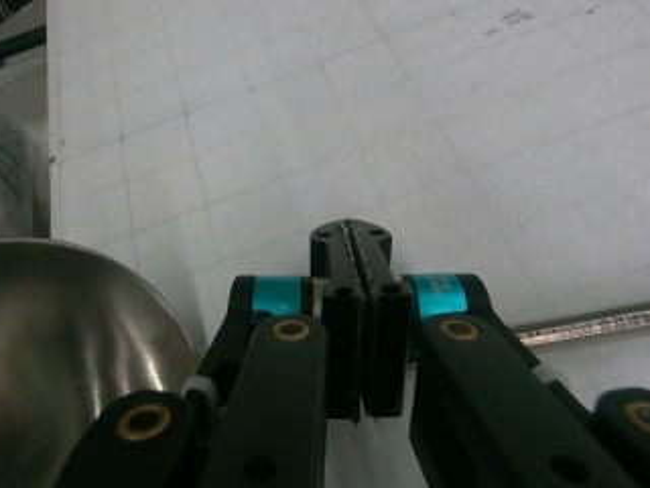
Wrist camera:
(1) Measure the shaft at pixel (x=624, y=318) to the spot at (x=642, y=157), straight line. No need to be exact. Spell it out.
Solution: forty-three millimetres
(2) Work out how far the spot at (x=525, y=135) is from the camera's viewpoint. No need to be exact. Spell it out.
Solution: one hundred twenty-one millimetres
(3) What's the camera depth reading for the shaft at pixel (x=624, y=318)? No need to be exact. Spell it out.
Solution: ninety-seven millimetres
(4) Can you tell me which is farther away, the spot at (x=149, y=82) or the spot at (x=642, y=157)?
Solution: the spot at (x=149, y=82)
(5) When you look at this picture and think about how far things are from the camera, which would you say is nearer, the spot at (x=120, y=53) or the spot at (x=592, y=41)?
Solution: the spot at (x=592, y=41)
(6) Estimate how far from the lens the spot at (x=500, y=210) is. No need to be exact. Spell it out.
Solution: one hundred twelve millimetres
(7) does the spot at (x=506, y=232) exceed 50 millimetres in distance from the camera
Yes or no?
Solution: yes
(8) What is the Euclidean distance between the spot at (x=120, y=53) and the spot at (x=500, y=210)? No need to be exact. Spell it out.
Solution: one hundred forty-eight millimetres
